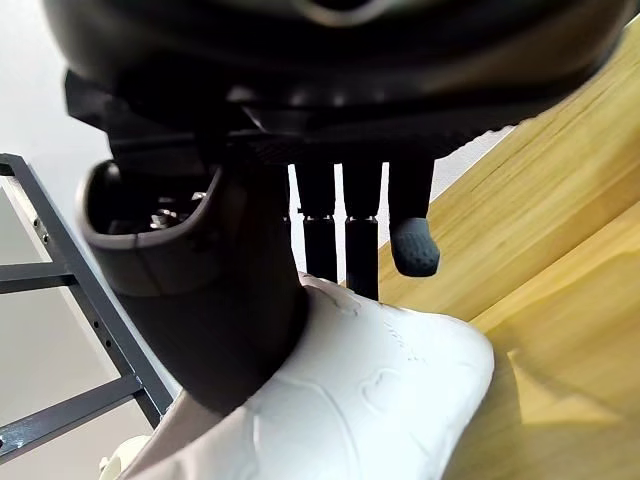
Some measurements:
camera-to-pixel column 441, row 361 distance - 7 cm
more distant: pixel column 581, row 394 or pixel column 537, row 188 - pixel column 537, row 188
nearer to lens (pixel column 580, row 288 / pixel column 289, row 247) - pixel column 289, row 247
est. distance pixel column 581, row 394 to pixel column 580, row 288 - 5 cm
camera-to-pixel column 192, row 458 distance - 6 cm
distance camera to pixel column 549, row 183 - 15 cm
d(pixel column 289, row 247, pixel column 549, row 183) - 15 cm
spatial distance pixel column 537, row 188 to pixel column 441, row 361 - 12 cm
